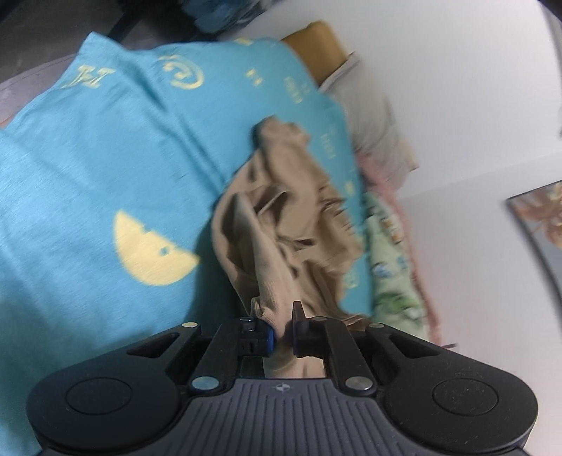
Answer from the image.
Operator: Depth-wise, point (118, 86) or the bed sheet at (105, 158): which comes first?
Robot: bed sheet at (105, 158)
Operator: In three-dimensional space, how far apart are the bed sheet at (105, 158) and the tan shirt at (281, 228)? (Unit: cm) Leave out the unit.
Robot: 19.3
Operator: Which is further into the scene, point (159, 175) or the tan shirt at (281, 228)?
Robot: tan shirt at (281, 228)
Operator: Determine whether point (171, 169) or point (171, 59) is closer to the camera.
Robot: point (171, 169)
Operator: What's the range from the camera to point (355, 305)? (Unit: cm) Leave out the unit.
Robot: 61.3
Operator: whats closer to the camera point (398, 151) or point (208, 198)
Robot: point (208, 198)
